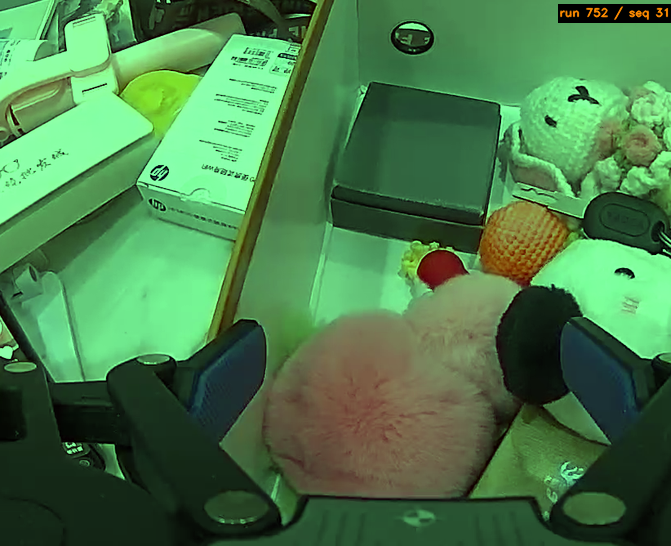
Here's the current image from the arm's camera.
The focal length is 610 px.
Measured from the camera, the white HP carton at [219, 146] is 29.5 cm away.
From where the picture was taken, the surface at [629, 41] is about 27.1 cm away.
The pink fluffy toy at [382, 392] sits 20.0 cm from the camera.
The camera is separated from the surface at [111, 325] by 28.6 cm.
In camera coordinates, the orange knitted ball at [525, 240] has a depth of 25.1 cm.
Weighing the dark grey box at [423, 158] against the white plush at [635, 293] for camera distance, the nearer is the white plush.
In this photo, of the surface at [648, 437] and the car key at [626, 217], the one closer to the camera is the surface at [648, 437].
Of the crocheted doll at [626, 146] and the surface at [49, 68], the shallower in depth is the crocheted doll at [626, 146].
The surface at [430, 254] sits 27.4 cm from the camera.
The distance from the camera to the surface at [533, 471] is 19.9 cm.
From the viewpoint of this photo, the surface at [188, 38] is 34.9 cm away.
